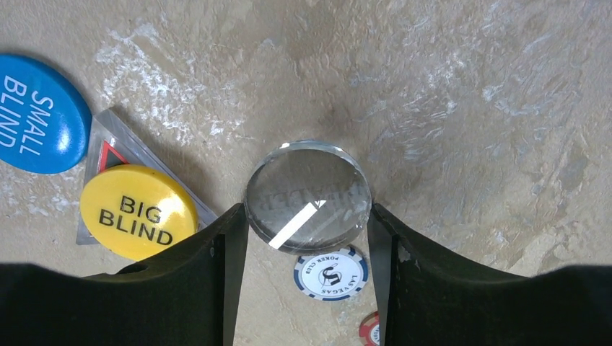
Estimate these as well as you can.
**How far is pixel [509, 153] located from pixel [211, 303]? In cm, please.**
Approximately 13.4 cm.

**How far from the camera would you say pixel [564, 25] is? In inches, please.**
Approximately 4.5 in.

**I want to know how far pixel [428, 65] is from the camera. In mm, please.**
Approximately 121 mm.

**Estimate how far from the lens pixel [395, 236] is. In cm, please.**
Approximately 10.1 cm.

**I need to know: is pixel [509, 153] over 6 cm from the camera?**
Yep.

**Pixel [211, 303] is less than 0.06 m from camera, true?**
Nope.

